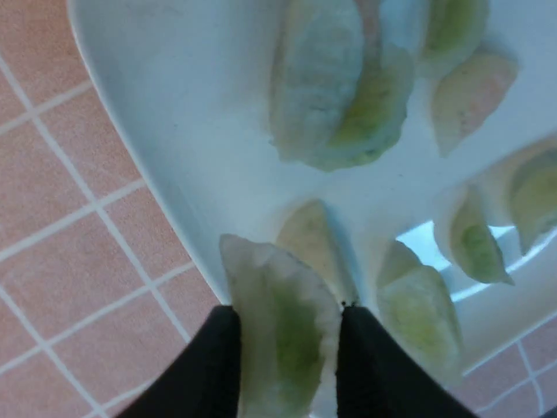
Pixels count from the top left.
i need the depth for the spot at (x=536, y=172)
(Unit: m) 0.233 m
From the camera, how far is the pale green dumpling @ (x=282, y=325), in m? 0.119 m
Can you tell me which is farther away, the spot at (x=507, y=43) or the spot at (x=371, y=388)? The spot at (x=507, y=43)
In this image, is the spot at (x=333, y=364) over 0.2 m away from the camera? No
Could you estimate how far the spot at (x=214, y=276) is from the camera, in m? 0.199 m
